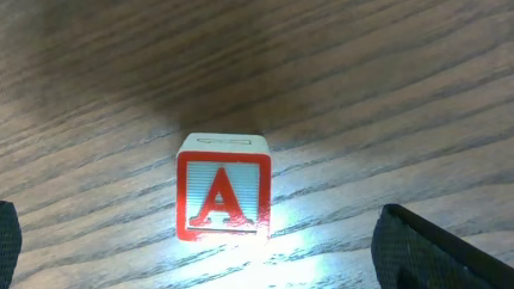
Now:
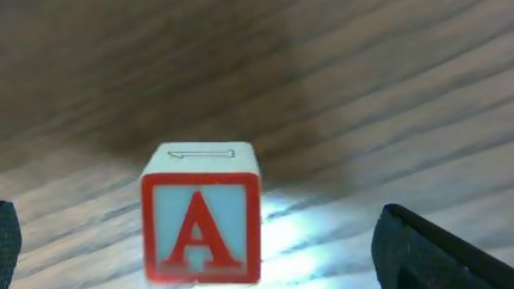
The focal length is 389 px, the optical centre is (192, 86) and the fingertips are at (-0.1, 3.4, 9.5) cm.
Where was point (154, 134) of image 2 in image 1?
[184, 125]
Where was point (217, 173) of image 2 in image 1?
[238, 153]
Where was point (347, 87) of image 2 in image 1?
[345, 94]
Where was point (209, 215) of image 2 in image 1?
[230, 186]
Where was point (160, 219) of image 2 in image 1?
[190, 189]
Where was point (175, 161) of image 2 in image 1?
[204, 144]
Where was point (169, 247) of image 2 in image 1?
[197, 212]
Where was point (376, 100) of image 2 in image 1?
[369, 106]
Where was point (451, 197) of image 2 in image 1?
[432, 190]
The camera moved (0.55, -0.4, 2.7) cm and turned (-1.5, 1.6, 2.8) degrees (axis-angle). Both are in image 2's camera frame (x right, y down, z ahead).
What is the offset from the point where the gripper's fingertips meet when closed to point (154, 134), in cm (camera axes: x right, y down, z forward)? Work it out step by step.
Same point in image 1: (184, 125)
Lens distortion: small
Without the rotation = (184, 125) rotated by (1.5, -1.6, -2.8) degrees = (175, 115)
Shift in x = 175 − 154 = 21 px
Pixels from centre = 175 − 192 = -17 px
Depth = (focal length × move right − pixels from centre × move ahead) ÷ shift = (389 × 0.55 − (-17) × 2.7) ÷ 21 = (213.95 − (-45.9)) ÷ 21 = 259.85 ÷ 21 = 12.4 cm
Right of the camera = (x − centre x) × depth ÷ focal length = (154 − 192) × 12.4 ÷ 389 = -1.2 cm
Down from the camera = (y − centre y) × depth ÷ focal length = (134 − 86) × 12.4 ÷ 389 = 1.5 cm
Offset = (right, down, depth) − fingertips = (-1.2, 1.5, 12.4) − (-0.1, 3.4, 9.5) = (-1.1, -1.9, 2.9) cm
Between the fingers? no
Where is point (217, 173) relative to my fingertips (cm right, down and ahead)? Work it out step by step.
Same point in image 1: (238, 153)
Lens distortion: small
Without the rotation = (238, 153) rotated by (1.5, -1.6, -2.8) degrees = (230, 140)
Shift in y = 140 − 173 = -33 px
Pixels from centre = 140 − 86 = 54 px
Depth = (focal length × move down − pixels from centre × move ahead) ÷ shift = (389 × (-0.4) − 54 × 2.7) ÷ (-33) = (-155.6 − 145.8) ÷ (-33) = -301.4 ÷ (-33) = 9.1 cm
Right of the camera = (x − centre x) × depth ÷ focal length = (217 − 192) × 9.1 ÷ 389 = 0.6 cm
Down from the camera = (y − centre y) × depth ÷ focal length = (173 − 86) × 9.1 ÷ 389 = 2.0 cm
Offset = (right, down, depth) − fingertips = (0.6, 2.0, 9.1) − (-0.1, 3.4, 9.5) = (0.7, -1.4, -0.4) cm
Between the fingers? maybe
